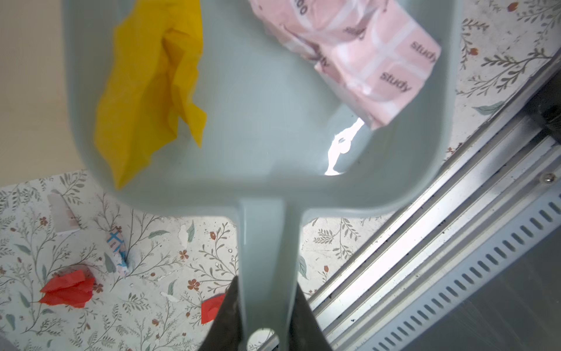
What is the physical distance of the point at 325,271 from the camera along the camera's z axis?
25.9 centimetres

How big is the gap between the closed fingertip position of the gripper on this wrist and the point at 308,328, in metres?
0.032

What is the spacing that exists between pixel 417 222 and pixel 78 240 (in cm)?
47.5

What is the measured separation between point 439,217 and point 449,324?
13.6 cm

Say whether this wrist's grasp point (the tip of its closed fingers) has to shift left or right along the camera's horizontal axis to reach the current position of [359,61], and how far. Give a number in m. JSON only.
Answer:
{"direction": "right", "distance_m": 0.037}

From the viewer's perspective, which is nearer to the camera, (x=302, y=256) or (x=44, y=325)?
(x=302, y=256)

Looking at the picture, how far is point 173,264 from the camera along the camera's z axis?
287 mm

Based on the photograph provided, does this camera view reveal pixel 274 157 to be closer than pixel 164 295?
Yes

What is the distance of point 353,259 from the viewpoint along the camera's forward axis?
0.253m

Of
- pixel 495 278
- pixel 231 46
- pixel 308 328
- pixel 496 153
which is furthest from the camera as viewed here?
pixel 495 278

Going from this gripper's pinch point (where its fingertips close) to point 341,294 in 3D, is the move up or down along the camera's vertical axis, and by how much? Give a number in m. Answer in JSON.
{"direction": "down", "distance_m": 0.099}

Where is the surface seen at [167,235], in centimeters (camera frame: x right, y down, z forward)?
(-13.7, 8.1, 27.9)

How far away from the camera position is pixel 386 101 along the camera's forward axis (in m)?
0.075

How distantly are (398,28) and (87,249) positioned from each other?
427mm

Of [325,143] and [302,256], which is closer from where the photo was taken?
[325,143]

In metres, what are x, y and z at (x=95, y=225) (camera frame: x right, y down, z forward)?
(-0.250, 0.071, 0.293)

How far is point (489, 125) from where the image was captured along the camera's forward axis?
20.5 cm

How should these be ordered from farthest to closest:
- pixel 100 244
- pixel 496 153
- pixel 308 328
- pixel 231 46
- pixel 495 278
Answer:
pixel 100 244 > pixel 495 278 > pixel 496 153 > pixel 231 46 > pixel 308 328

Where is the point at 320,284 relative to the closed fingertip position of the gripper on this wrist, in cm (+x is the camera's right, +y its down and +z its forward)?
(7.7, 8.7, 17.0)

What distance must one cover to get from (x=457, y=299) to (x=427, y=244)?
0.076m

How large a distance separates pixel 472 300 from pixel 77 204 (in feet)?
1.779

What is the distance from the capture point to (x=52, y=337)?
13.85 inches

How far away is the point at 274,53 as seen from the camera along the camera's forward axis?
8.8cm

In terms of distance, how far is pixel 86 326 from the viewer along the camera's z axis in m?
0.335

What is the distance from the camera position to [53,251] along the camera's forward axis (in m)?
0.314

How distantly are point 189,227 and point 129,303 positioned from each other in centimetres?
17.1

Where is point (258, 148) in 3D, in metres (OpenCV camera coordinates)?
(-0.003, -0.012, 0.095)
